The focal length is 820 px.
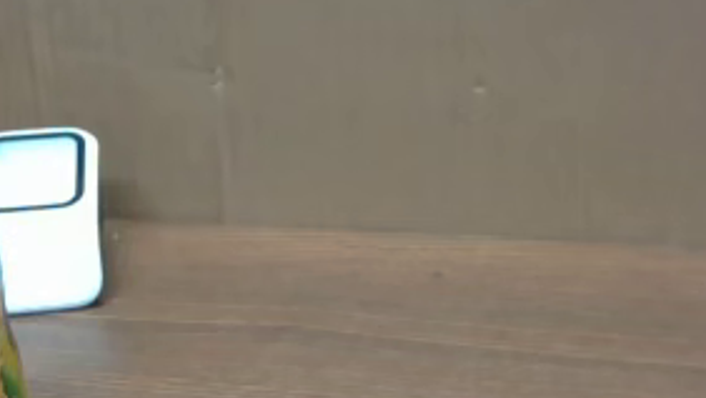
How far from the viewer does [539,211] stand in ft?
2.039

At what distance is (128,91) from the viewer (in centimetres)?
62.6

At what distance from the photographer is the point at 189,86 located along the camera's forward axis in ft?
2.033

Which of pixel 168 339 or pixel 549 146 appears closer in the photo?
pixel 168 339

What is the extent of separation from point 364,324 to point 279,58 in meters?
0.214

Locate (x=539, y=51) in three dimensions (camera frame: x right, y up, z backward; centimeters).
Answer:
(12.7, 10.1, -58.0)

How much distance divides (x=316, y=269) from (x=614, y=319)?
200 mm

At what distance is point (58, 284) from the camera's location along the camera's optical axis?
50.7cm

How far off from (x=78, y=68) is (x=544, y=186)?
36.6 cm

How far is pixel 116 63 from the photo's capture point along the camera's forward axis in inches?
24.43

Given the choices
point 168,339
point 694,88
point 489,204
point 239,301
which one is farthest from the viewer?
point 489,204

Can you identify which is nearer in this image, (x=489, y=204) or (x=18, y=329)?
(x=18, y=329)

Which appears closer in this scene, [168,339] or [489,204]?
[168,339]

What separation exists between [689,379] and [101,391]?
1.063 feet

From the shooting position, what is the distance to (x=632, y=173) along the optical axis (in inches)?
23.74

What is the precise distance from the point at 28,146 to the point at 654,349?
1.409 feet

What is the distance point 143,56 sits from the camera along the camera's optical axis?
2.018 feet

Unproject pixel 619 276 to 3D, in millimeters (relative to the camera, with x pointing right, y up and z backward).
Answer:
(182, -54, -572)

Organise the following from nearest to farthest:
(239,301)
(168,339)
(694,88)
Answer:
(168,339), (239,301), (694,88)

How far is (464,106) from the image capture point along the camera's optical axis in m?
0.601

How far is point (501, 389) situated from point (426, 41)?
0.852 feet

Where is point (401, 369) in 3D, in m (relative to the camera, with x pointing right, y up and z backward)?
(0.027, -0.097, -0.460)

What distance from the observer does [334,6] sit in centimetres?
58.6
